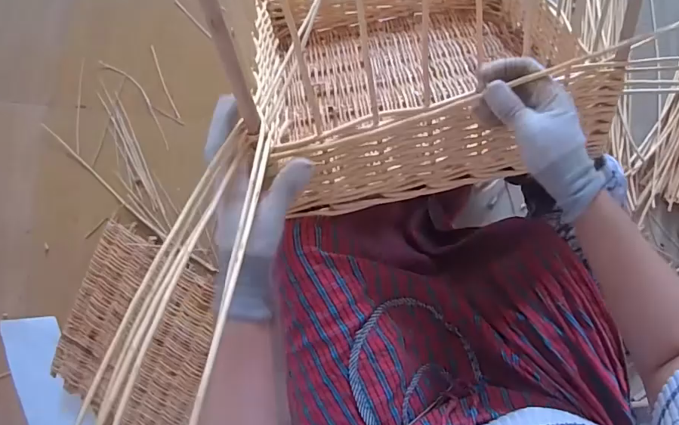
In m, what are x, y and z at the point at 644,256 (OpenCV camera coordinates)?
(0.276, 0.048, 0.359)

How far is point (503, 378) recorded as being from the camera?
1.830 ft

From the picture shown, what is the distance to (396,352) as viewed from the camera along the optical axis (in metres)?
0.530

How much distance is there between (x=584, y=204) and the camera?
36.9 centimetres

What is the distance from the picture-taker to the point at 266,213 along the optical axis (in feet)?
1.375

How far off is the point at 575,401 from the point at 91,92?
1080mm

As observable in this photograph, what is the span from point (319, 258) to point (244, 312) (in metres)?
0.118

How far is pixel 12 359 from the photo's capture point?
90.0 cm

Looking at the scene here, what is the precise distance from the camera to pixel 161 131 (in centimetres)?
92.1

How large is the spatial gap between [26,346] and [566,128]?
1.136m

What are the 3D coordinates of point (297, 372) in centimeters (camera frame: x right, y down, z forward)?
(-5.0, 18.8, 52.3)

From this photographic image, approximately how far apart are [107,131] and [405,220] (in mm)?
665

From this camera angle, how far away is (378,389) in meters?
0.509

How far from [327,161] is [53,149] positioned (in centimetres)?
80.0

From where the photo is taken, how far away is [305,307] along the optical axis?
0.511 m

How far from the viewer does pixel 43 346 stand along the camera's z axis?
87.1cm

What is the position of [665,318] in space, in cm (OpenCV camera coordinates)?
(30.0, 10.8, 34.9)
